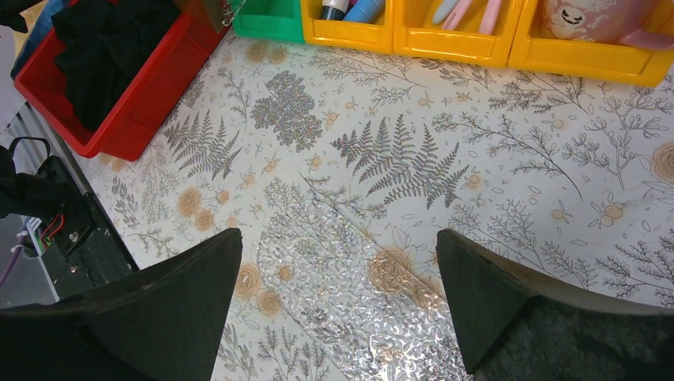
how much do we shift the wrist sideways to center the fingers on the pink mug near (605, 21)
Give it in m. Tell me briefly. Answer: About 0.215 m right, I think.
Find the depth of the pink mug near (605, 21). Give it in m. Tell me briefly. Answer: About 0.275 m.
